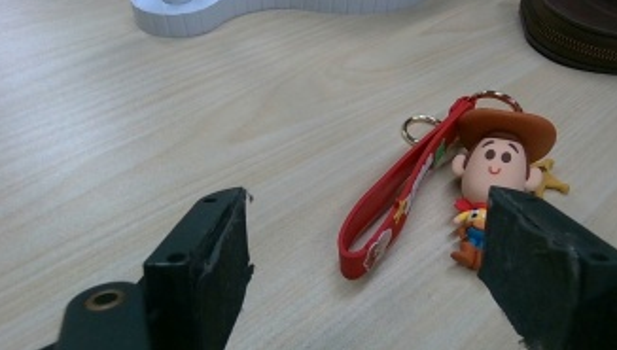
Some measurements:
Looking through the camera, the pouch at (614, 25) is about 239 millimeters away.
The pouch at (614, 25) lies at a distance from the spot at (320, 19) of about 184 millimeters.
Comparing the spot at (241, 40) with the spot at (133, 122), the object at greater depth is the spot at (241, 40).
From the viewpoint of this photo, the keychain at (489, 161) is 161 millimeters away.
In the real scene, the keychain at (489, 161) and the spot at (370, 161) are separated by 54 millimeters, point to point.
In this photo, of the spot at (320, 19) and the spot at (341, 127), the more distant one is the spot at (320, 19).
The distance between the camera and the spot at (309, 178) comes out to 185 millimeters.
